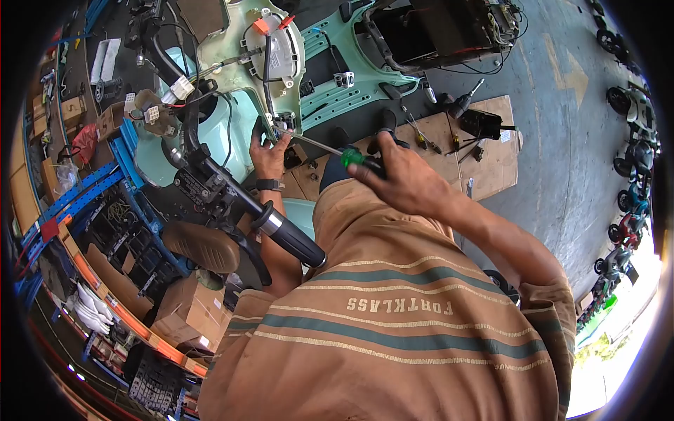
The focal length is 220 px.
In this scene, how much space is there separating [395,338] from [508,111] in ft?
5.716

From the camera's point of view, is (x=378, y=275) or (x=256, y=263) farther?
(x=256, y=263)

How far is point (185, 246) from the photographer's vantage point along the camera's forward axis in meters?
1.114

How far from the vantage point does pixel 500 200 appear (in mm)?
1563

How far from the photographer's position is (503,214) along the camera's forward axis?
1.659m

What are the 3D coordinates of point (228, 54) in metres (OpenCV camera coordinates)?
(-0.211, -0.300, 0.300)

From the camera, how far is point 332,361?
0.153 m

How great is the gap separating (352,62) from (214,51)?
0.544 metres

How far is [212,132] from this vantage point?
1.099ft

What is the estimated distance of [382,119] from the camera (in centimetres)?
115.0

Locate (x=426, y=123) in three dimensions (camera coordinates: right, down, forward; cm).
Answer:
(54.4, -52.6, 118.0)

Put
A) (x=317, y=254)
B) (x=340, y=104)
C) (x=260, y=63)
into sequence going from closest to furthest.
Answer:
(x=317, y=254), (x=260, y=63), (x=340, y=104)

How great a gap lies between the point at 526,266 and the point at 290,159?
4.182ft

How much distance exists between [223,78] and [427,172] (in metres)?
0.379

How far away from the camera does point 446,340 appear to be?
15.4cm

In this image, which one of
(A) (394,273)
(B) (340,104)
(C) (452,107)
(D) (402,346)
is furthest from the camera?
(C) (452,107)

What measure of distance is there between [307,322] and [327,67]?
80.2 cm

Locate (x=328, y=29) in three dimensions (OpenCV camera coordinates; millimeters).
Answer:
(-36, -702, 632)

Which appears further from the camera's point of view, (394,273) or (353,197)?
(353,197)

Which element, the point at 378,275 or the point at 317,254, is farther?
the point at 317,254

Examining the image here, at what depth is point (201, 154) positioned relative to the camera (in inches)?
8.44

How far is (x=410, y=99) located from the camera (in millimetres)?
1103

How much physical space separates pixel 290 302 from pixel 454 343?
0.186 metres
